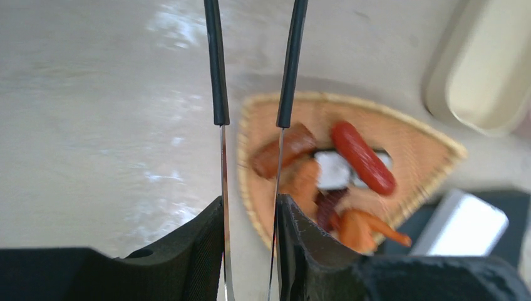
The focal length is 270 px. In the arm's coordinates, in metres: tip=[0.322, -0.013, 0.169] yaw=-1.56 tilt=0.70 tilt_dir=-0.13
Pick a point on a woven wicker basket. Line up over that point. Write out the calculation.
Woven wicker basket: pixel (426, 153)
Spot straight below the gripper: (245, 158)
Gap right in the image ≈ 0.192 m
Gap up in the image ≈ 0.004 m
Image right, in the arm's axes = (cos(yaw), sin(yaw)) = (cos(-1.56), sin(-1.56)) = (0.011, -1.000)
Image up, in the arm's axes = (-sin(yaw), cos(yaw)) = (1.000, 0.011)
Move = gap right · image right + gap up · image up = 0.192 · (0.011, -1.000) + 0.004 · (1.000, 0.011) = (0.006, -0.192) m
Target = tip + move = (0.322, -0.013) + (0.006, -0.192) = (0.328, -0.205) m
Distance to move = √(0.006² + (-0.192)²) = 0.192 m
Already lined up (within 0.02 m)? 0.192 ≥ 0.02, so no
